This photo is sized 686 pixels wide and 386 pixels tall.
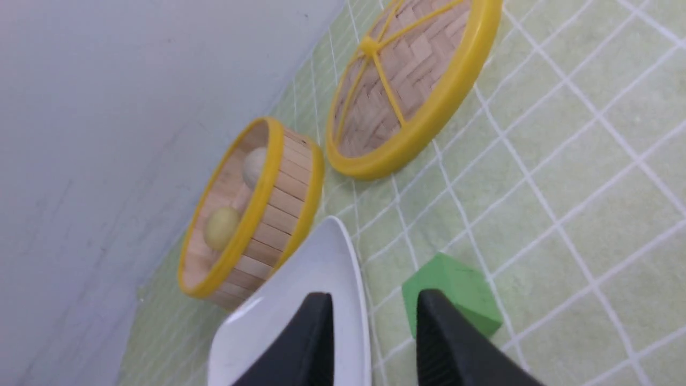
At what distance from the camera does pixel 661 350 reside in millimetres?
188

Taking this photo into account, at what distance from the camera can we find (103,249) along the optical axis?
1001 millimetres

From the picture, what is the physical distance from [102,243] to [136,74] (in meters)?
0.394

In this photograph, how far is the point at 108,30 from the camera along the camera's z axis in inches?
28.53

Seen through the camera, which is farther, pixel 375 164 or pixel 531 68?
pixel 375 164

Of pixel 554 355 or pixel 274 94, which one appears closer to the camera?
pixel 554 355

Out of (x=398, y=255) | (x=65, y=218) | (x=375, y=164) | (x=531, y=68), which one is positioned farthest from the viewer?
(x=65, y=218)

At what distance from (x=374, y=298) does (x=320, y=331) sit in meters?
0.268

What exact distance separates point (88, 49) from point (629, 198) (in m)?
0.772

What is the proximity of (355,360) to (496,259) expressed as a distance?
0.128m

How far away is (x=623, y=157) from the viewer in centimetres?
23.7

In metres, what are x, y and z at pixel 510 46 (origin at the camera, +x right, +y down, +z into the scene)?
(0.112, -0.110, 0.346)

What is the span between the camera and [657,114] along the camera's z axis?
0.232m

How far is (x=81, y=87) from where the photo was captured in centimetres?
77.6

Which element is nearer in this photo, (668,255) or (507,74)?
(668,255)

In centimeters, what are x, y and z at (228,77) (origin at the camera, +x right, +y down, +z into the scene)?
(-20.4, -20.4, 79.8)

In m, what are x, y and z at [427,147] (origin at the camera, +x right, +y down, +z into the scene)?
(0.058, -0.043, 0.380)

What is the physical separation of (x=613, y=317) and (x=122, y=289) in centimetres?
107.8

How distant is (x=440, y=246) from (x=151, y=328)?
713mm

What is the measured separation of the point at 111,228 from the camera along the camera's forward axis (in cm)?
97.4

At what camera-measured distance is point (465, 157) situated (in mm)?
337

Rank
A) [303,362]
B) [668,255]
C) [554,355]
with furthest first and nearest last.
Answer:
[554,355], [668,255], [303,362]

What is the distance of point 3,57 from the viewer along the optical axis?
2.388ft
